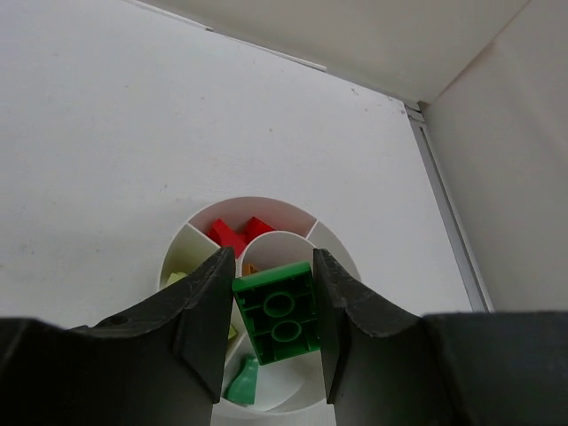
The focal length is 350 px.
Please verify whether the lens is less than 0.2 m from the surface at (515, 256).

no

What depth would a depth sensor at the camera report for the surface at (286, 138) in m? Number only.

0.451

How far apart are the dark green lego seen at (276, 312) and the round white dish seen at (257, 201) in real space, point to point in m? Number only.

0.133

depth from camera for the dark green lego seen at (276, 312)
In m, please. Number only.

0.144

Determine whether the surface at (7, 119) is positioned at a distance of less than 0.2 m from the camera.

no

